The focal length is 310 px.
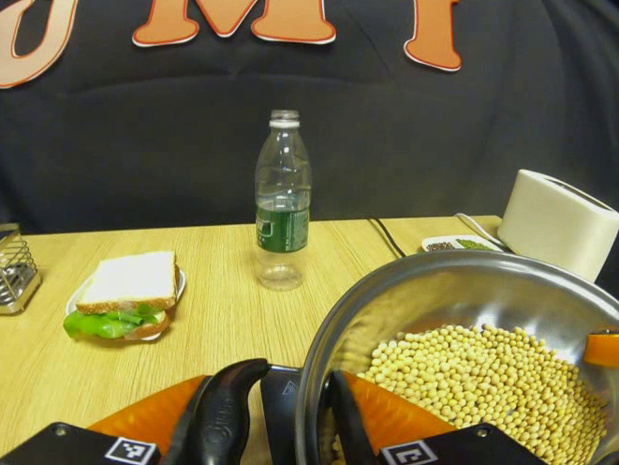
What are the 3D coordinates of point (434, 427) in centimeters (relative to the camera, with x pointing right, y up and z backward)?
(4.7, -7.6, -7.8)

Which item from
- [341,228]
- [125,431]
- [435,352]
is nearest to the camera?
[125,431]

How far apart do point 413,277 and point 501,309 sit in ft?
0.343

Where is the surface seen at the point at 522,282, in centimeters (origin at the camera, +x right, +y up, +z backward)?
(18.3, -4.6, -20.6)

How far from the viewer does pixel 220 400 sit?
0.096 metres

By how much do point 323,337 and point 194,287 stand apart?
15.5 centimetres

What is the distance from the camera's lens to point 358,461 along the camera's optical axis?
0.064 meters

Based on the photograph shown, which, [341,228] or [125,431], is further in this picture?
[341,228]

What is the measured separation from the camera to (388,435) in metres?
0.077

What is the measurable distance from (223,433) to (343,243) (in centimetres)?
29.0

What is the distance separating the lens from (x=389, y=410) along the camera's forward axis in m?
0.094

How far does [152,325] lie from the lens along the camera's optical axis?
183 mm

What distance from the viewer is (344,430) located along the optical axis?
0.086 meters

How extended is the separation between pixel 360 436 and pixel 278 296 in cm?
17.6

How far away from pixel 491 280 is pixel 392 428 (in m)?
0.179

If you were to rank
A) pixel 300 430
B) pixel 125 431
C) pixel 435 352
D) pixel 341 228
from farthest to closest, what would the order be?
pixel 341 228 → pixel 435 352 → pixel 300 430 → pixel 125 431

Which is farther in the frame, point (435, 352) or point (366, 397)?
point (435, 352)

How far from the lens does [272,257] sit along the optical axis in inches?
9.90

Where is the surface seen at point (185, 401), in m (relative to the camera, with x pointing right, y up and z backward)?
(-0.047, -0.076, -0.094)

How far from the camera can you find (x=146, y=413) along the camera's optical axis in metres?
0.078

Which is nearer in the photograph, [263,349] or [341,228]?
[263,349]

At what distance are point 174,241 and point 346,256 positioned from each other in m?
0.192

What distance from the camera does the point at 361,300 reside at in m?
0.160
